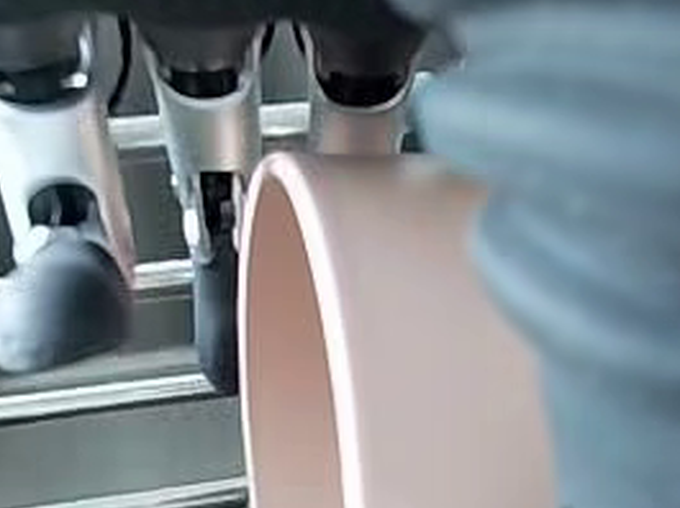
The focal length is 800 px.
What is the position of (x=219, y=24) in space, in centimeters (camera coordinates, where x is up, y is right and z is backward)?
(2.6, -1.4, -10.2)

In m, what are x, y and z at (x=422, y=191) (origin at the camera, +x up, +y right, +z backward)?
(0.008, 0.011, -0.108)

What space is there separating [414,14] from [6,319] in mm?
91

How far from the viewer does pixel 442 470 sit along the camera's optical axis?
0.269 ft

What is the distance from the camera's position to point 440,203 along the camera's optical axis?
0.350 ft

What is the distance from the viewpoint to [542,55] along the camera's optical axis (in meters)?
0.05

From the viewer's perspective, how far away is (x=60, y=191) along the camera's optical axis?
14.2cm

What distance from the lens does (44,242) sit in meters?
0.14

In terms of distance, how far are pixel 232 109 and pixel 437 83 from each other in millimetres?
95

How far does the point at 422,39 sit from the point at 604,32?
102mm

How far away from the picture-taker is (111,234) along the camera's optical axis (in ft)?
0.49

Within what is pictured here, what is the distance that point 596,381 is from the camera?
0.172ft

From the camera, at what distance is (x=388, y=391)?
0.277 feet

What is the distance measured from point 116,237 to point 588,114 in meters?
0.12

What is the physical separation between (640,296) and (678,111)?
12mm

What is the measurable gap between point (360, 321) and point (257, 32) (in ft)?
0.21

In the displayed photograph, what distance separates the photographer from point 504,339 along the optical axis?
0.09 metres

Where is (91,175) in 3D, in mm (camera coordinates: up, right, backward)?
(13, -43, -144)
